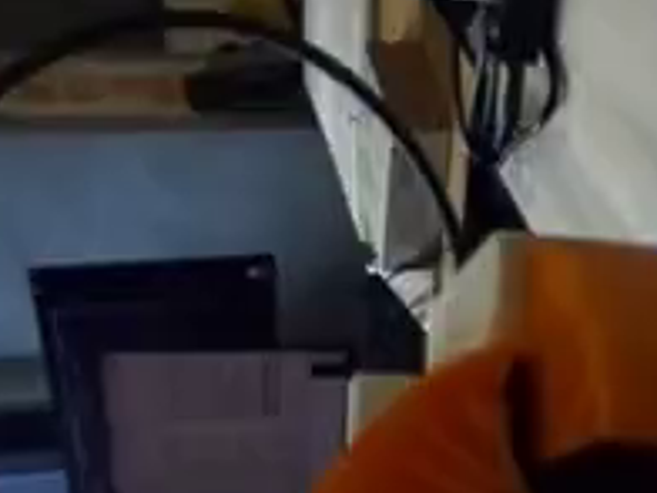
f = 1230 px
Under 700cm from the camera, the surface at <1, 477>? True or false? True.
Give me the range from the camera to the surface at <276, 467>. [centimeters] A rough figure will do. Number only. 120
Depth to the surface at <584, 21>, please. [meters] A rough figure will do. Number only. 0.67
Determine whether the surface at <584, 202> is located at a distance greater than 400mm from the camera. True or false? True.
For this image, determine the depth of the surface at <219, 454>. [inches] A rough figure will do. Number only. 47
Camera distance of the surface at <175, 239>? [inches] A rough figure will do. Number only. 124
